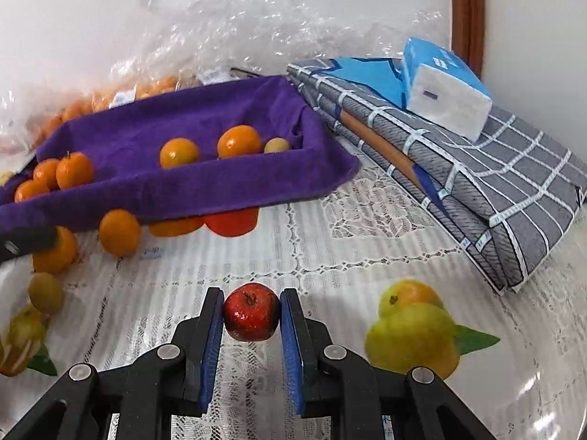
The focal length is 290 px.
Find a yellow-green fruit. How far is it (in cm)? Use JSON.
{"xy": [415, 335], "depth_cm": 12.3}
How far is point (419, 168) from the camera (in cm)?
17.8
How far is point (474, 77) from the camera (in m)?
0.21
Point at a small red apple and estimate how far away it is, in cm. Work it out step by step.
Location: (252, 307)
Edges: (251, 282), (251, 341)
Span in pixels = 341 − 282 = 59 px
Actual span ≈ 2.3 cm
Distance from the camera = focal length × actual span / span in pixels = 290 × 2.3 / 59 = 11.3 cm
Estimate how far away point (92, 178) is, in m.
0.26
